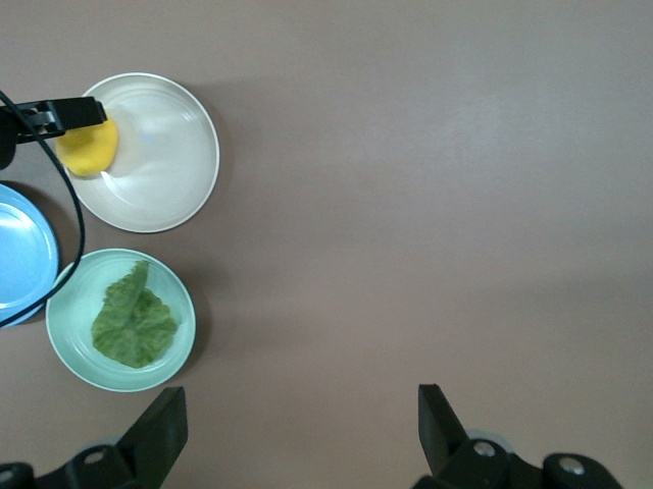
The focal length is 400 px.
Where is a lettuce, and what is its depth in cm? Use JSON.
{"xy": [135, 326], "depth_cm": 52.6}
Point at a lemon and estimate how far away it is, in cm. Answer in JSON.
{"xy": [87, 150], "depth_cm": 44.8}
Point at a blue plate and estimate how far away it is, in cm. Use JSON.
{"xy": [28, 243], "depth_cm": 51.4}
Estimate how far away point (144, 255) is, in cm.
50.1
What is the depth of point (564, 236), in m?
0.53
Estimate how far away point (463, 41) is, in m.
0.50
